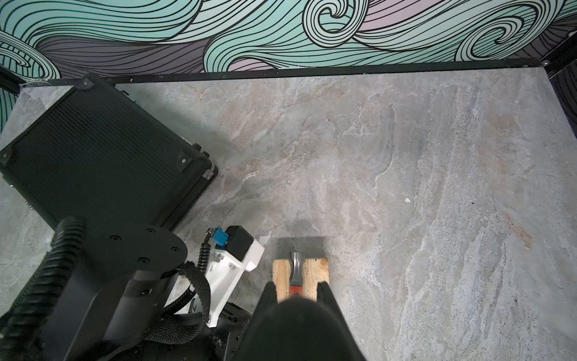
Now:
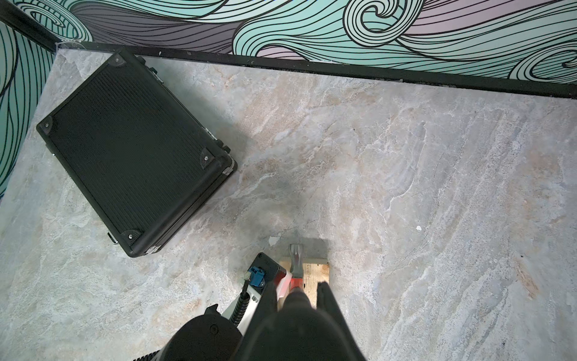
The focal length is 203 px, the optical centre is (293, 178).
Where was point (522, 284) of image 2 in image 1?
[516, 236]
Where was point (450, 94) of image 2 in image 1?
[408, 78]
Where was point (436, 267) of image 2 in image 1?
[433, 235]
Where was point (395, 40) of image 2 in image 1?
[351, 38]
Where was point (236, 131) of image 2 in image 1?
[214, 138]
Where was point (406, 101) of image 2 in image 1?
[372, 89]
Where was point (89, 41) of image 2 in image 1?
[57, 78]
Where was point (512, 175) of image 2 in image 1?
[480, 138]
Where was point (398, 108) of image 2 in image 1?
[365, 95]
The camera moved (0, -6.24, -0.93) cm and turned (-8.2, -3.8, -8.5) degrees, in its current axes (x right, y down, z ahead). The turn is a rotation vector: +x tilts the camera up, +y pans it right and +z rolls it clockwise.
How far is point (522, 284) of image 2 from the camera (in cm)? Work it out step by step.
Match in image 1: (516, 236)
Lens distortion: small, but non-square pixels can throw off triangulation
Depth ≈ 32.0 cm
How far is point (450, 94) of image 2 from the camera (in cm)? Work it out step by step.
Match in image 1: (408, 78)
Lens distortion: small, but non-square pixels can throw off triangulation
Depth ≈ 38.1 cm
